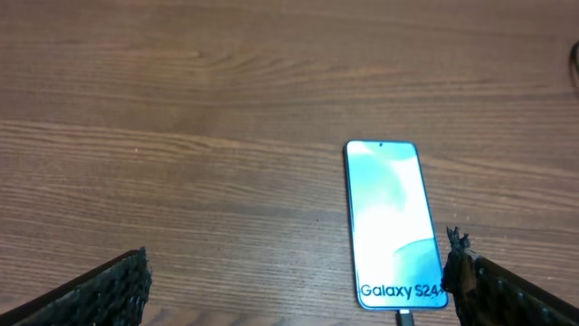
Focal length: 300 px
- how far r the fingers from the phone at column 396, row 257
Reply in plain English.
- The straight-line distance between the gripper tips and the phone at column 396, row 257 is 19.2 cm.
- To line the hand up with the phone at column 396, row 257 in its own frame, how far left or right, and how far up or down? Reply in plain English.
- To center the phone at column 396, row 257 on the tool axis, the gripper moves 9.3 cm right and 11.4 cm down.
